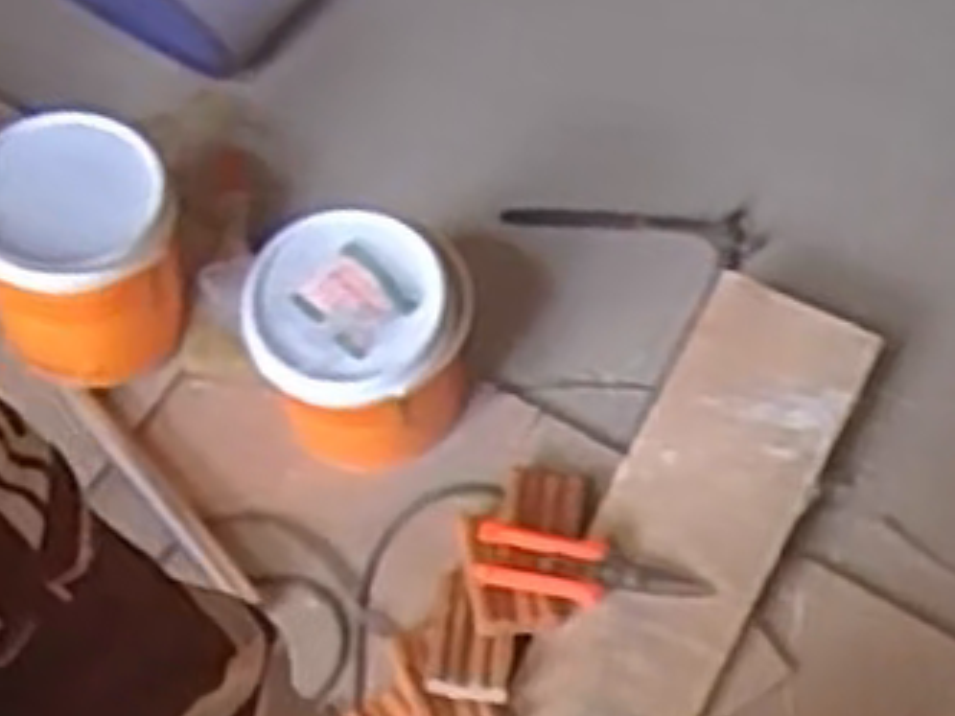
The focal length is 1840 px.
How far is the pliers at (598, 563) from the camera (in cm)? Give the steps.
Edge pixels: (467, 548), (713, 589)
Real span across the view ≈ 19.6 cm
Span in the image = sqrt((713 - 467)^2 + (589 - 548)^2) = 249 px
Depth = focal length * real span / span in the image = 1840 * 19.6 / 249 = 144.8 cm
